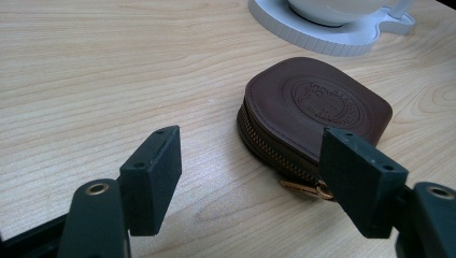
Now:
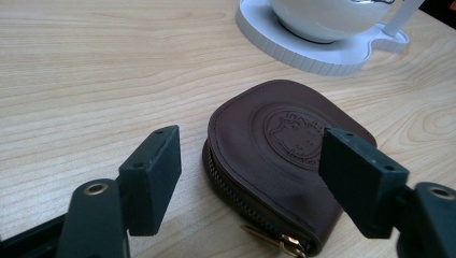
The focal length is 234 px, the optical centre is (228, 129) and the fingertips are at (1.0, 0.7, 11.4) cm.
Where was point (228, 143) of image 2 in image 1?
[264, 108]
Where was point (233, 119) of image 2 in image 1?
[265, 89]
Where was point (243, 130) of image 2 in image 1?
[275, 97]
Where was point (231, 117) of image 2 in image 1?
[263, 87]
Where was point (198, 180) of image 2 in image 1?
[234, 145]
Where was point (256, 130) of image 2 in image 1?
[286, 97]
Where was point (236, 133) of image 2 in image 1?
[269, 100]
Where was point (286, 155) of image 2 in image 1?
[315, 117]
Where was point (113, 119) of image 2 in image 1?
[153, 96]
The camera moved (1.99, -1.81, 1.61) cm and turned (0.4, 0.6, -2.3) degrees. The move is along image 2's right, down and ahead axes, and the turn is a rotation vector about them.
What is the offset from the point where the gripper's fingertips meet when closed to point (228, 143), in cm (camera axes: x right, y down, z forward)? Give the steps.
Same point in image 1: (264, 108)
Lens distortion: small
Without the rotation = (264, 108) rotated by (-0.4, -0.6, 2.3) degrees = (262, 111)
Parallax in x = 262 - 228 = 34 px
Pixels from centre = 262 - 228 = 34 px
Depth = (focal length × move right - pixels from centre × move ahead) / parallax = (234 × 1.99 - 34 × 1.61) / 34 = (465.66 - 54.74) / 34 = 410.92 / 34 = 12.1 cm
Right of the camera = (x - centre x) × depth / focal length = (228 - 228) × 12.1 / 234 = 0.0 cm
Down from the camera = (y - centre y) × depth / focal length = (143 - 129) × 12.1 / 234 = 0.7 cm
Offset = (right, down, depth) - fingertips = (0.0, 0.7, 12.1) - (1.0, 0.7, 11.4) = (-1.0, 0.0, 0.7) cm
Between the fingers? maybe
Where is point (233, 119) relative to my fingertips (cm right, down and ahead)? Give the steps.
Same point in image 1: (265, 89)
Lens distortion: small
Without the rotation = (265, 89) rotated by (-0.4, -0.6, 2.3) degrees = (264, 92)
Parallax in x = 264 - 233 = 31 px
Pixels from centre = 264 - 228 = 36 px
Depth = (focal length × move right - pixels from centre × move ahead) / parallax = (234 × 1.99 - 36 × 1.61) / 31 = (465.66 - 57.96) / 31 = 407.7 / 31 = 13.2 cm
Right of the camera = (x - centre x) × depth / focal length = (233 - 228) × 13.2 / 234 = 0.3 cm
Down from the camera = (y - centre y) × depth / focal length = (119 - 129) × 13.2 / 234 = -0.6 cm
Offset = (right, down, depth) - fingertips = (0.3, -0.6, 13.2) - (1.0, 0.7, 11.4) = (-0.7, -1.3, 1.8) cm
Between the fingers? no
